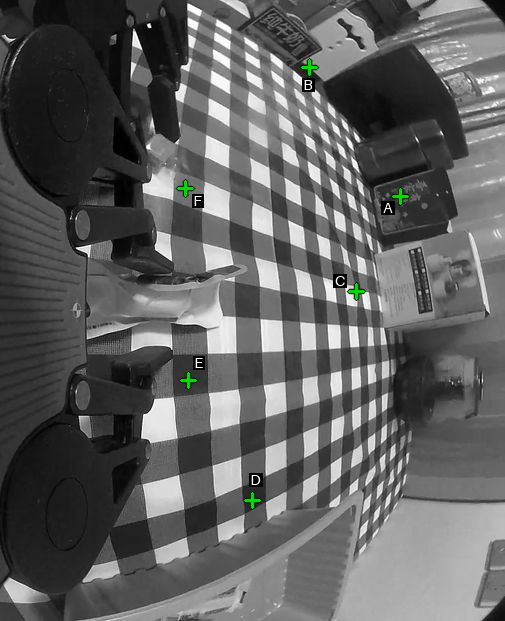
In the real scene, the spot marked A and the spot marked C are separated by 24.0 centimeters, point to point.
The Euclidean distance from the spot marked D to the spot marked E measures 12.3 centimeters.
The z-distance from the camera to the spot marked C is 38.2 centimeters.
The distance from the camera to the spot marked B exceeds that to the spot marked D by 83.9 centimeters.
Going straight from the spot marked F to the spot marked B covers 144.0 centimeters.
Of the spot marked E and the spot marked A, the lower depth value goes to the spot marked E.
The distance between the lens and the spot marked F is 20.8 centimeters.
